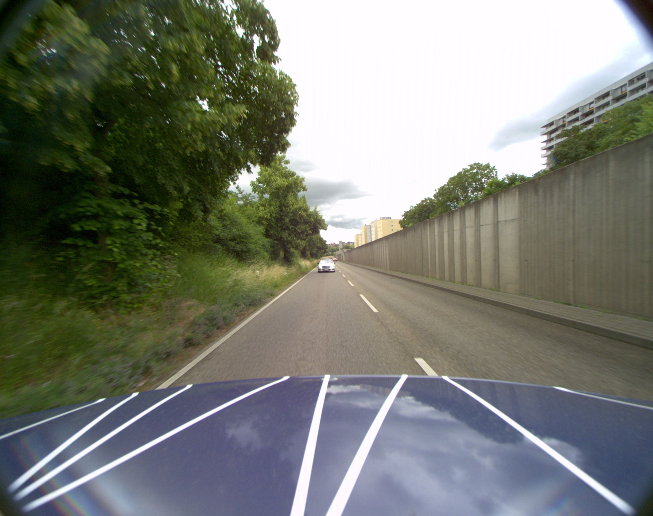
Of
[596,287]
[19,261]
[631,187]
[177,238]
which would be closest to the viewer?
[19,261]

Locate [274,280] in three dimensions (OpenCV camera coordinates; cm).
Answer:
(-262, 96, 1134)

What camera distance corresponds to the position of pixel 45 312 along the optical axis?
3835 millimetres

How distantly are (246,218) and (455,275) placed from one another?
1411 centimetres

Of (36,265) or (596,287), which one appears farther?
(596,287)

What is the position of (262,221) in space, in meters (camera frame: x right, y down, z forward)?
(-5.73, -3.39, 20.15)

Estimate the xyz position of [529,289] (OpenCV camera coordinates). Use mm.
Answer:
(5750, 834, 6527)

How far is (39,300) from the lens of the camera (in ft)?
12.5

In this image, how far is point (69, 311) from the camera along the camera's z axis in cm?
402

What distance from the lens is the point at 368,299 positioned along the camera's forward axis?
28.8 ft

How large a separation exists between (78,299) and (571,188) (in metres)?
10.8

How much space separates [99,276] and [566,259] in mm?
10250

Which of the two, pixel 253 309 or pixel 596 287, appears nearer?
pixel 596 287

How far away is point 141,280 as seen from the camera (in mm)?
4944

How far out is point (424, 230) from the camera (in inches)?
531

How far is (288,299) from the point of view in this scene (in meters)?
9.39

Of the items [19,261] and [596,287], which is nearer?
[19,261]

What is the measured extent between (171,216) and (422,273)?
12.9 m

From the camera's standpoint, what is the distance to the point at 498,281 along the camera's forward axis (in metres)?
7.74

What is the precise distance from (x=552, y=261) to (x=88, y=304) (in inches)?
410

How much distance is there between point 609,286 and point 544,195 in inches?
100

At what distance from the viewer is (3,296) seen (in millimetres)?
3547

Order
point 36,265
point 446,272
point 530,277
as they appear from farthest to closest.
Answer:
1. point 446,272
2. point 530,277
3. point 36,265
